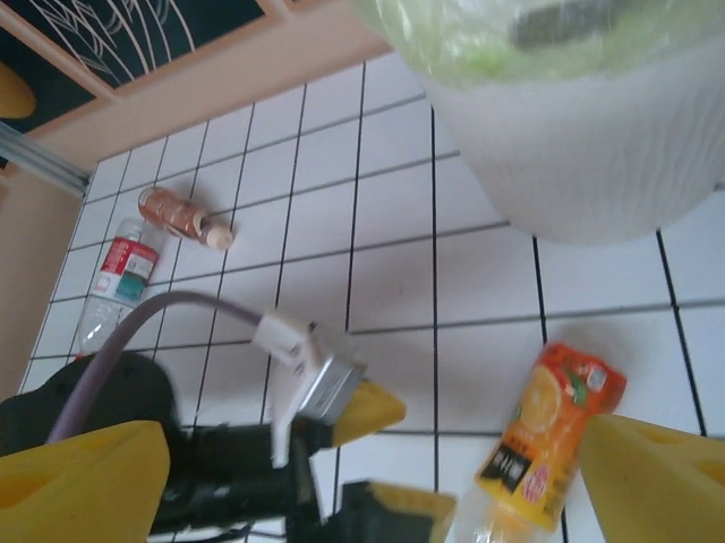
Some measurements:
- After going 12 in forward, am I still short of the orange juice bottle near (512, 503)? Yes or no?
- No.
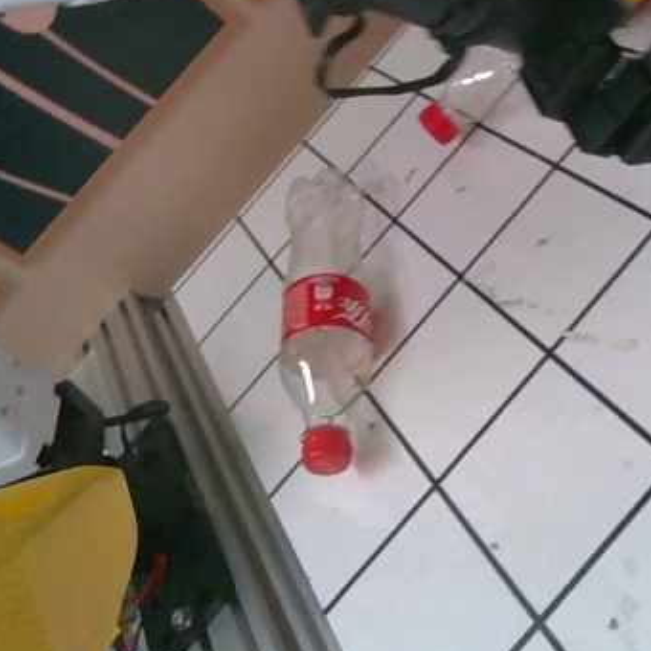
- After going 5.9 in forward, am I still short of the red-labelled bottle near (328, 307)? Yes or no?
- Yes.
